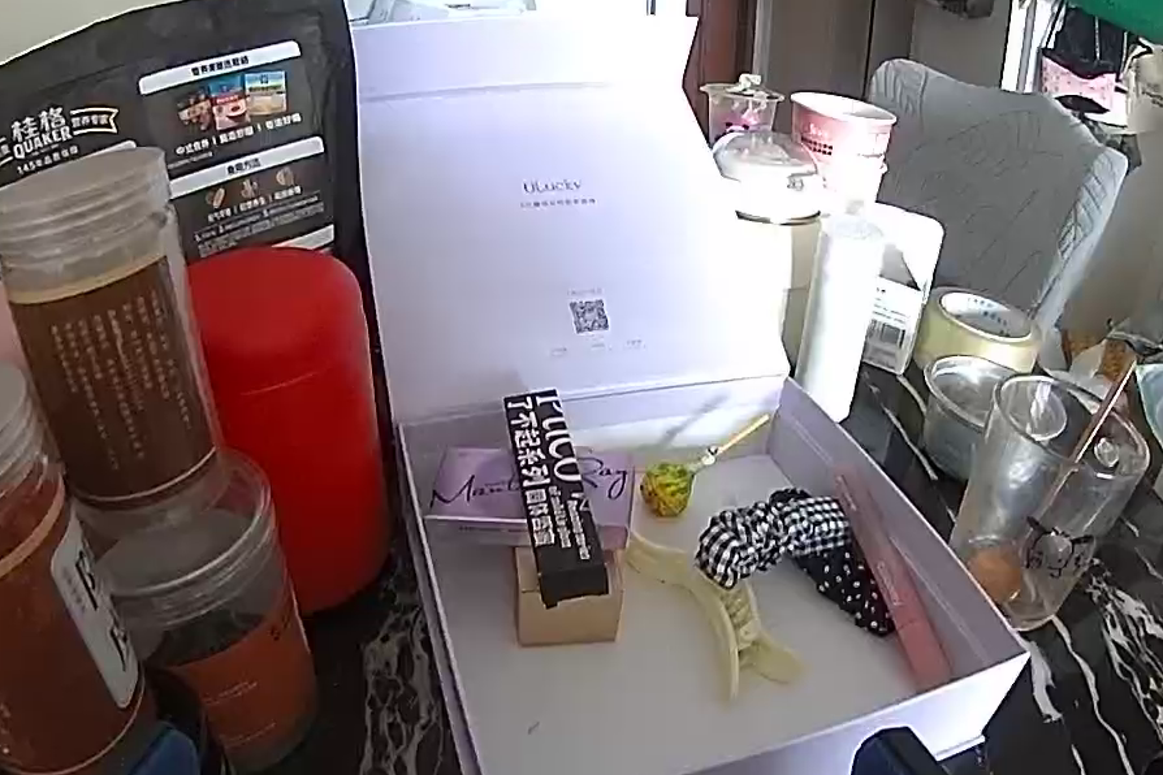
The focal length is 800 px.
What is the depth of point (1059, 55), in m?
1.41
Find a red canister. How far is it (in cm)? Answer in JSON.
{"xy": [277, 317], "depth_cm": 29.6}
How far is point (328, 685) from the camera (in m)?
0.34
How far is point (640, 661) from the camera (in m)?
0.35
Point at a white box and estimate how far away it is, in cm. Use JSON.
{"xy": [537, 177], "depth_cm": 44.8}
